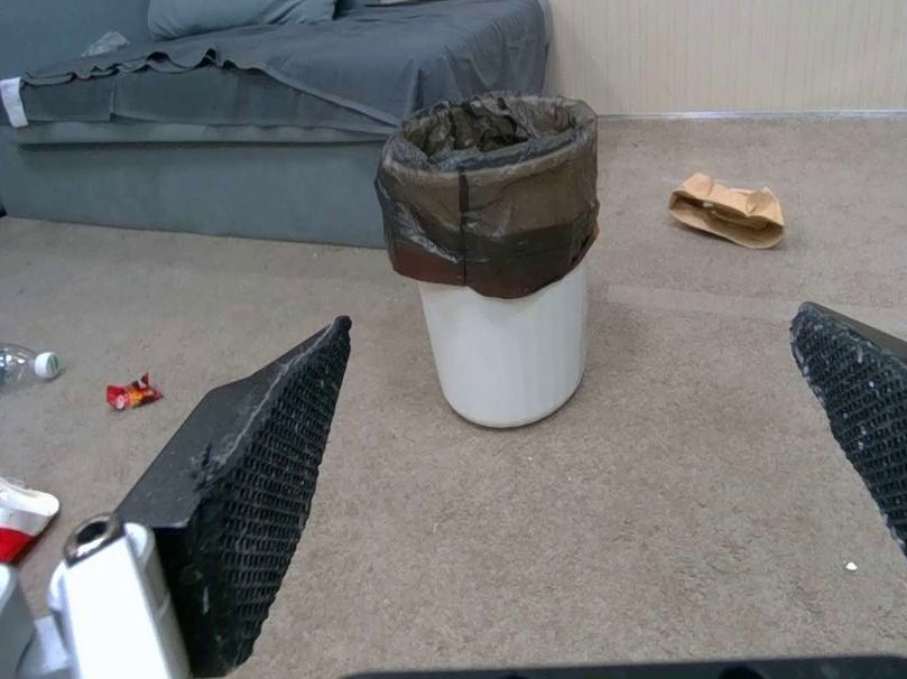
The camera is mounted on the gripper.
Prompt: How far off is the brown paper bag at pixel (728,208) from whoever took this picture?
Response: approx. 37.9in

